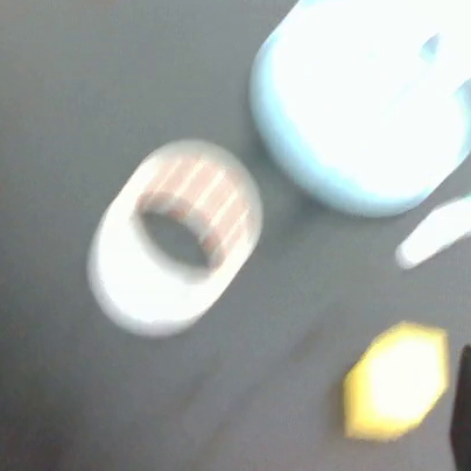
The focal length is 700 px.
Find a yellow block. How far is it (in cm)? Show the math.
Location: (398, 382)
Edges: (396, 325), (396, 437)
Size in the image = 437 - 325 = 112 px
Real size ≈ 8.3 cm
Distance = focal length * real size / size in the image = 700 * 8.3 / 112 = 51.9 cm
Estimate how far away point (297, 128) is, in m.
0.58
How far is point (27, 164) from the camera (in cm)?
48.3
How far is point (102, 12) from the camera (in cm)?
57.2
